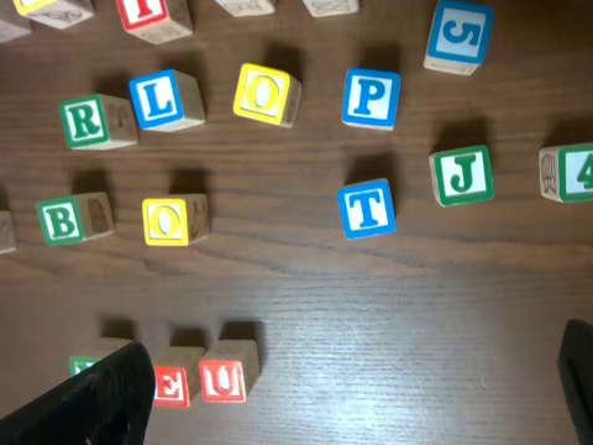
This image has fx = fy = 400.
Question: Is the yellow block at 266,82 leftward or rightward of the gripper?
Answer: Left!

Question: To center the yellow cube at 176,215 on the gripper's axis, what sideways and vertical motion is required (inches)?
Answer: Move the gripper 4.2 inches left and 1.2 inches down.

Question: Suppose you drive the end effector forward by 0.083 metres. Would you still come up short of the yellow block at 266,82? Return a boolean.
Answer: true

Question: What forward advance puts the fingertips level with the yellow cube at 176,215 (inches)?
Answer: It's 6.1 inches.

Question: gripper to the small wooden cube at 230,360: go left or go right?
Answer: Going by the photo, left.

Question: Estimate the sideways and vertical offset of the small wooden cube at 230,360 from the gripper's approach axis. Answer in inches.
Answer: Go 3.0 inches left and 4.8 inches down.

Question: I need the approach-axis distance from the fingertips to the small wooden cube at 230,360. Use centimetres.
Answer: 12.9 centimetres along the approach axis.

